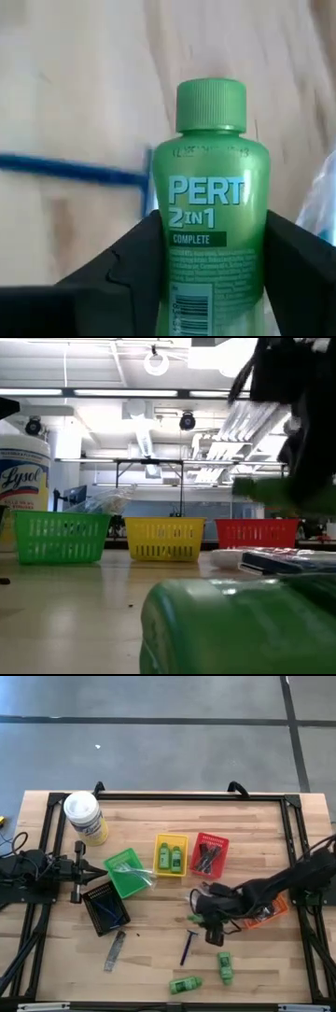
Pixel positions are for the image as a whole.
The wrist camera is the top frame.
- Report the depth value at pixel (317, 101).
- Its depth is about 15.8 cm.
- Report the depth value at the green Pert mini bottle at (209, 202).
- Depth: 8.3 cm.
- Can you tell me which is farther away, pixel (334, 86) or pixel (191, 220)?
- Pixel (334, 86), it's more distant.
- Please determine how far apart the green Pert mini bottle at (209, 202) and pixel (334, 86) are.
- ~12.0 cm
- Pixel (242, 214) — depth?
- The depth is 8.4 cm.
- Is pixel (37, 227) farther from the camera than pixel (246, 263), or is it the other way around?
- Farther: pixel (37, 227)
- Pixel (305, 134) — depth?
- It's about 15.7 cm away.
